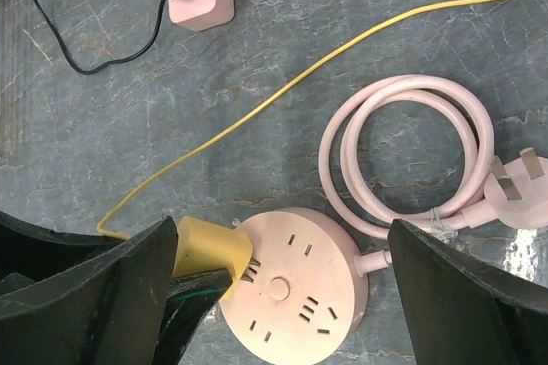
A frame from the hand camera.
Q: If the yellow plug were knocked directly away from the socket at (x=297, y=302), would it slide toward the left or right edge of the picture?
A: left
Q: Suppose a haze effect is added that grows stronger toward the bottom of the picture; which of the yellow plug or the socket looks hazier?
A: the socket
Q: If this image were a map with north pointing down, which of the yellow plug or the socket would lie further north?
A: the socket
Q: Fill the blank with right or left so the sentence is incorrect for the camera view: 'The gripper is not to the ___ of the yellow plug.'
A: right
